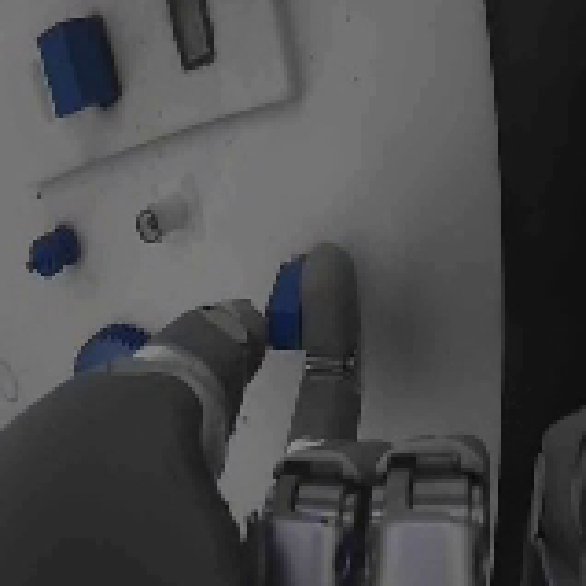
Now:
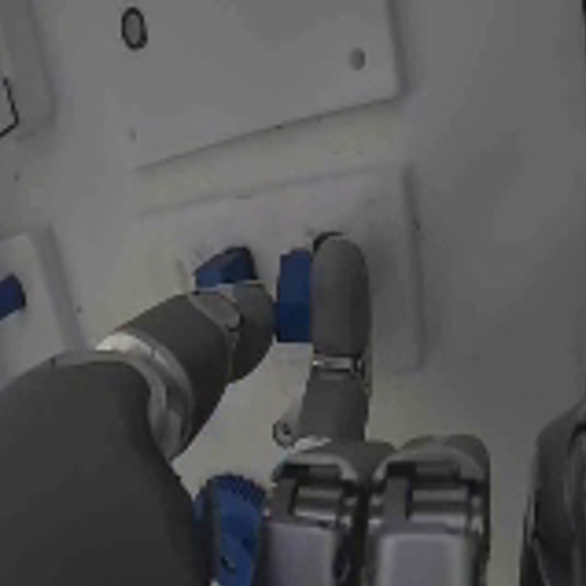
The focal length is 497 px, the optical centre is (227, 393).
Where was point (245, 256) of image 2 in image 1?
[92, 21]
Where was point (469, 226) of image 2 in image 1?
out of view
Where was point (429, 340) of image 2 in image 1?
[301, 75]
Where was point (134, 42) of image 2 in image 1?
out of view
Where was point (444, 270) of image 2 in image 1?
out of view
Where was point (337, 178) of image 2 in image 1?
out of view
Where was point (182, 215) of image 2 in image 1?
[33, 6]
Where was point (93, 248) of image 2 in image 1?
out of view
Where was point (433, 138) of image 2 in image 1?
out of view
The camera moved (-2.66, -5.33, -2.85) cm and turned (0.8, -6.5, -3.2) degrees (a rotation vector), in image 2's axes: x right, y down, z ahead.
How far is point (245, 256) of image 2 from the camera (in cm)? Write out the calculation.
In image 1: (92, 21)
Lens distortion: too large to triangulate
Depth by eye ≈ 16.6 cm
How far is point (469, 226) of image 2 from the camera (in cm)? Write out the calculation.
In image 1: out of view, so can't triangulate
Depth by eye ≈ 13.0 cm
